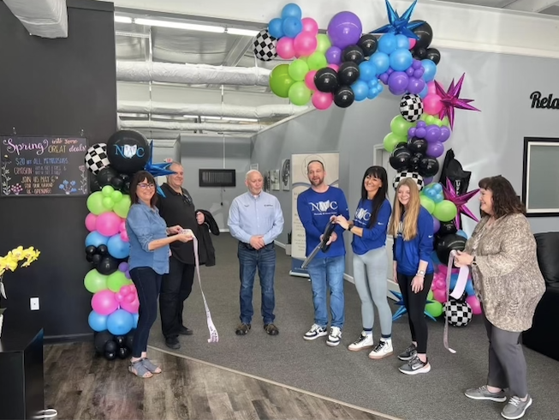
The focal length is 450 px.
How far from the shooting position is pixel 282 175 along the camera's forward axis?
975 cm

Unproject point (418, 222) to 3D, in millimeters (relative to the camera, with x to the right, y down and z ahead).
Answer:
(1009, 90, 3263)

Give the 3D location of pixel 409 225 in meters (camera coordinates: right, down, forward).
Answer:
(0.94, 0.11, 3.25)

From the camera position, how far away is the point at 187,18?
4230 mm

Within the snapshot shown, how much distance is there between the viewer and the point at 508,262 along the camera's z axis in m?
2.56

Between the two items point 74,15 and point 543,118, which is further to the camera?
point 543,118

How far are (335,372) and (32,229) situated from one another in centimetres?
282

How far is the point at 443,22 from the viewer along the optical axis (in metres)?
4.86

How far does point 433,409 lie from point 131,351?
237 cm

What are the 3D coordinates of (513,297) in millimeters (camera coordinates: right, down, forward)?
(1355, 504, 2599)

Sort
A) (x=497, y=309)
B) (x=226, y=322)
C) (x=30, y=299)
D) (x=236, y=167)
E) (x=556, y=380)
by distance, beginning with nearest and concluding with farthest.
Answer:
(x=497, y=309) < (x=556, y=380) < (x=30, y=299) < (x=226, y=322) < (x=236, y=167)

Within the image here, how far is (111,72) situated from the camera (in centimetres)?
397

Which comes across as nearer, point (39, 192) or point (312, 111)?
point (39, 192)

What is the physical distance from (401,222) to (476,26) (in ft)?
9.73

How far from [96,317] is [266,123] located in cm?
862

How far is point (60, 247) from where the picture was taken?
394cm

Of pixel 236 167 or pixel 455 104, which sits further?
pixel 236 167

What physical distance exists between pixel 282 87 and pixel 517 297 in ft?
8.96

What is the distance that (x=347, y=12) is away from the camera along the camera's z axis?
408 centimetres

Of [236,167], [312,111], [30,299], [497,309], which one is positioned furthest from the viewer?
[236,167]

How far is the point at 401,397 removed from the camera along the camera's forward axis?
9.92 feet

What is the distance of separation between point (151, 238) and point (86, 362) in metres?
1.29

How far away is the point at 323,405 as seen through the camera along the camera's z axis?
2.92m
